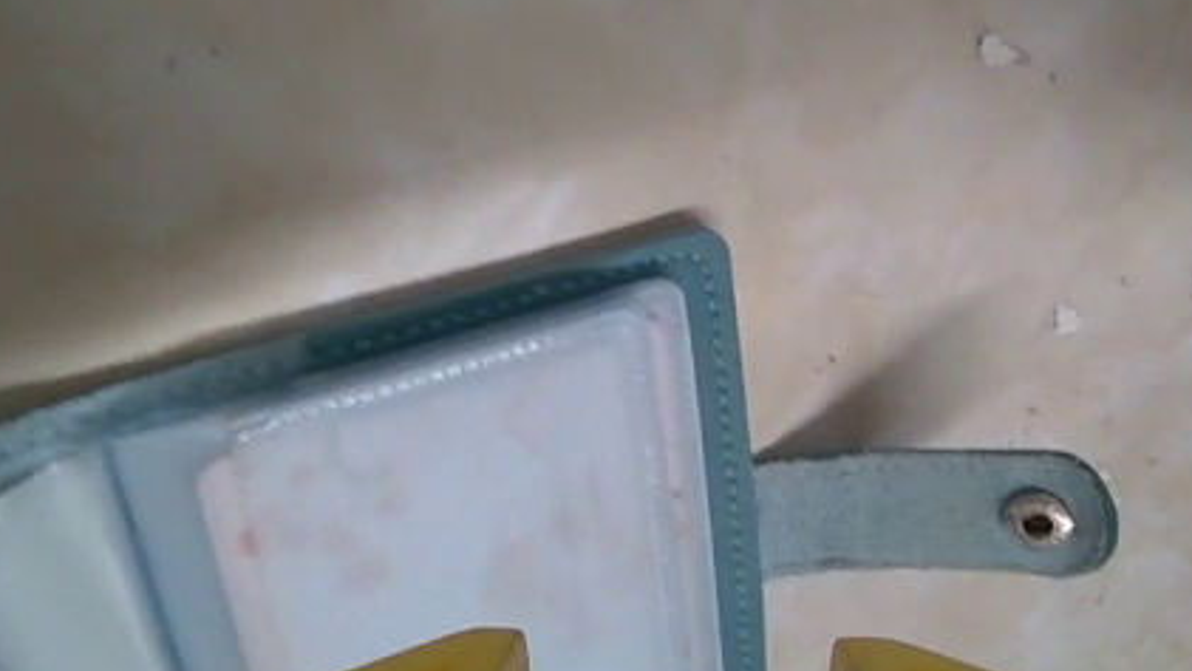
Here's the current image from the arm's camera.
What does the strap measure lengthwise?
5.3 centimetres
